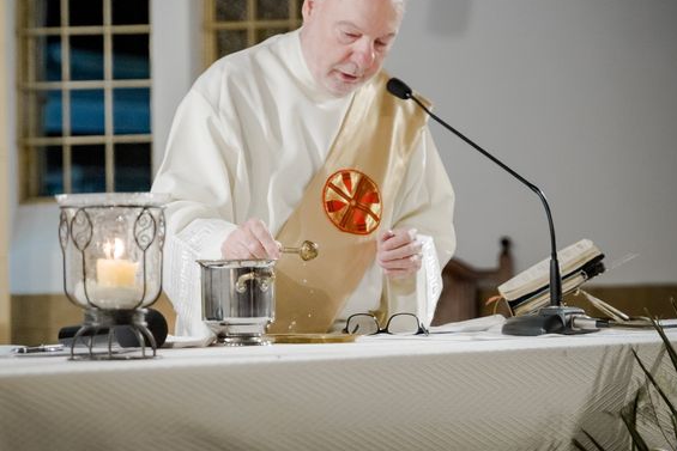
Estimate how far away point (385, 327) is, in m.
5.282
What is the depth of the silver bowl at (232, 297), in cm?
447.5
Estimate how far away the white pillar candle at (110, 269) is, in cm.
410.8
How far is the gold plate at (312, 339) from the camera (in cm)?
454.1
